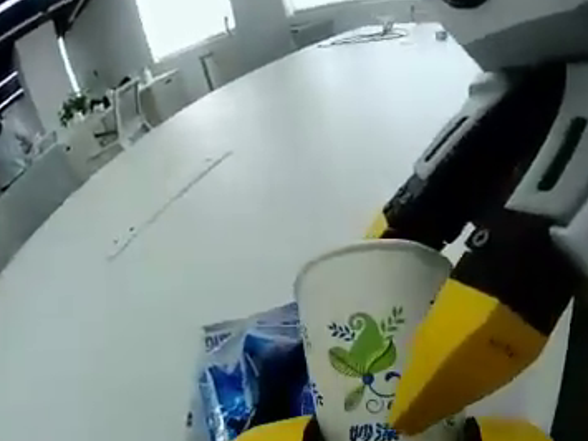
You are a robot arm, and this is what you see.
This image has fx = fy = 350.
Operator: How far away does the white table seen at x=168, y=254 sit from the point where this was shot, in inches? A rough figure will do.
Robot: 17 in
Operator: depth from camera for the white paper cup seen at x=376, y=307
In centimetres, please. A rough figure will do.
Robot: 10 cm
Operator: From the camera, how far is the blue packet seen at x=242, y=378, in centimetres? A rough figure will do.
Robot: 22 cm
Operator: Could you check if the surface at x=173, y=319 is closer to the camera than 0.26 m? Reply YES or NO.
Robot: NO
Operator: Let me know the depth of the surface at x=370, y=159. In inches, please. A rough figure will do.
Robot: 18 in
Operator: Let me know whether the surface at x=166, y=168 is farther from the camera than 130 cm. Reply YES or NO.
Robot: NO
